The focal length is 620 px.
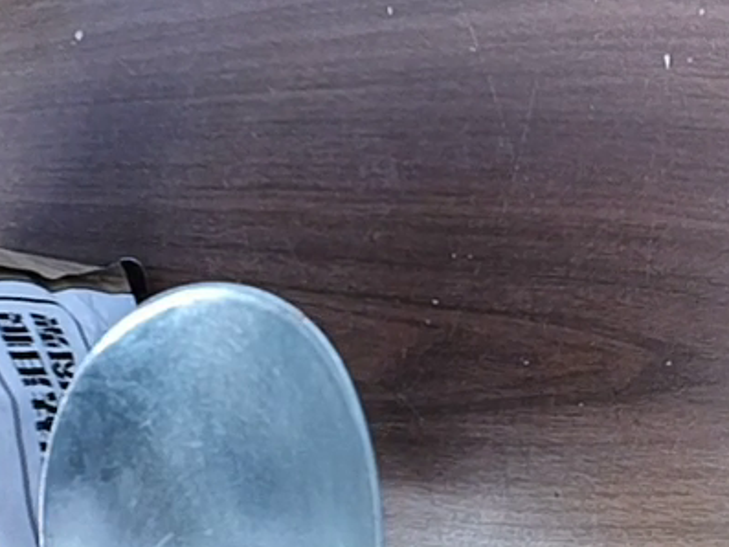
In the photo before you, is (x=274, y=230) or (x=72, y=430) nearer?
(x=72, y=430)

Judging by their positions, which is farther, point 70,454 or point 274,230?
point 274,230

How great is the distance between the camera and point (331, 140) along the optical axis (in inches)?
8.94

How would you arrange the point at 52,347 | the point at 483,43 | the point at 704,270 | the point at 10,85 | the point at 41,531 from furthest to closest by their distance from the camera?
the point at 10,85 → the point at 483,43 → the point at 704,270 → the point at 52,347 → the point at 41,531

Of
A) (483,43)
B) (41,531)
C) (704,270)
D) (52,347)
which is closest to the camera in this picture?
(41,531)

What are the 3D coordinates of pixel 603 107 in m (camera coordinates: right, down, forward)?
(0.083, -0.058, 0.202)

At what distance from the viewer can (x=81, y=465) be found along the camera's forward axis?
12.5 cm

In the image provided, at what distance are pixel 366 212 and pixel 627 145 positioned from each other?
0.094 metres

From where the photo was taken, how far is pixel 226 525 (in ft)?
0.394

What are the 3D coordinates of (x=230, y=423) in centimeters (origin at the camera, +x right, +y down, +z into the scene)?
(-2.6, 2.9, 11.7)

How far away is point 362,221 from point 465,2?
0.094 meters

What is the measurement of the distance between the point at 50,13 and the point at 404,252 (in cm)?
23.5

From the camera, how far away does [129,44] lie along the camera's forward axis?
263 mm

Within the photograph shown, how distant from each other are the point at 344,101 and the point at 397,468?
5.27 inches

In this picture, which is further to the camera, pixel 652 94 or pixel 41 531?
pixel 652 94

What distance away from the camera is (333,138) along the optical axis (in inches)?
8.94

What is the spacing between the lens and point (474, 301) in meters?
0.205

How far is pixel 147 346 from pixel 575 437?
0.450ft

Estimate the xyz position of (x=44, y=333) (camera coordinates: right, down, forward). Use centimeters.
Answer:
(-9.0, 1.7, 16.0)

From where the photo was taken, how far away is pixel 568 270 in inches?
7.78

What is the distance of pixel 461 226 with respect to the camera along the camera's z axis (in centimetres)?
20.9

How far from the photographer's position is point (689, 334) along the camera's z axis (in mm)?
183

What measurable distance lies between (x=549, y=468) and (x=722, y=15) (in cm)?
17.7
